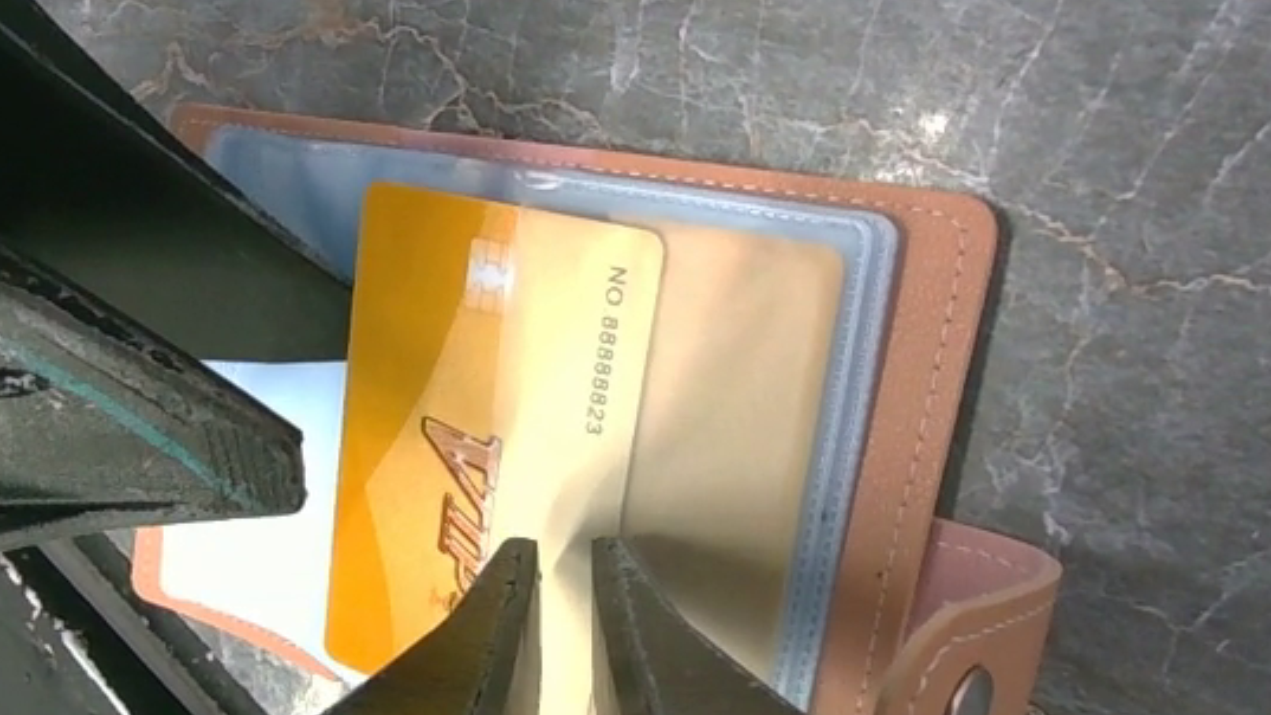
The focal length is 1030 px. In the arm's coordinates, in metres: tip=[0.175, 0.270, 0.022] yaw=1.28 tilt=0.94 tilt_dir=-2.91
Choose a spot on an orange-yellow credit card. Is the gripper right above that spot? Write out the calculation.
Orange-yellow credit card: at (455, 415)
Spot straight below the gripper: (618, 542)
Offset right in the image ≈ -0.023 m
Offset up in the image ≈ 0.020 m
Image right, in the arm's axes = (cos(yaw), sin(yaw)) = (cos(1.28), sin(1.28)) = (0.287, 0.958)
Image up, in the arm's axes = (-sin(yaw), cos(yaw)) = (-0.958, 0.287)
Move = offset right × image right + offset up × image up = -0.023 × (0.287, 0.958) + 0.020 × (-0.958, 0.287) = (-0.026, -0.016) m
Target = tip + move = (0.175, 0.270) + (-0.026, -0.016) = (0.149, 0.254) m
Length of the move = √((-0.026)² + (-0.016)²) = 0.031 m
Lined up (within 0.02 m)? 0.031 ≥ 0.02, so no
